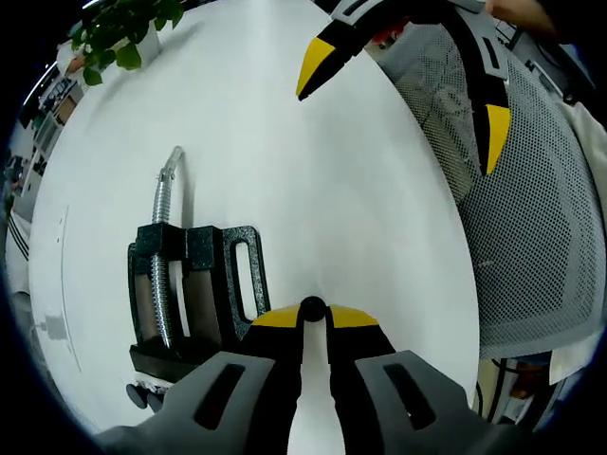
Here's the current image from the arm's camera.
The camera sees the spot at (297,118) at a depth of 7 inches.
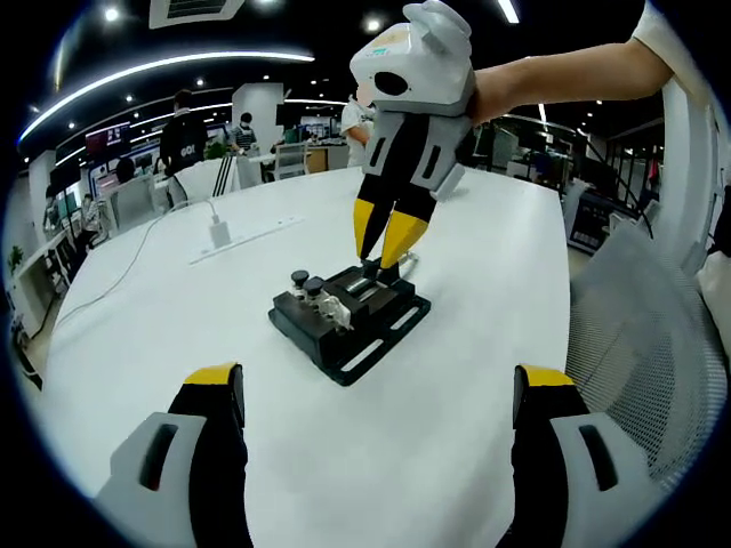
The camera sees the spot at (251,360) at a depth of 8 inches.
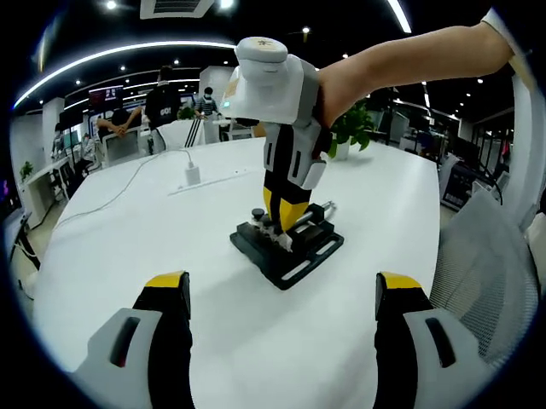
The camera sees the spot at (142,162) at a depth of 29 inches.
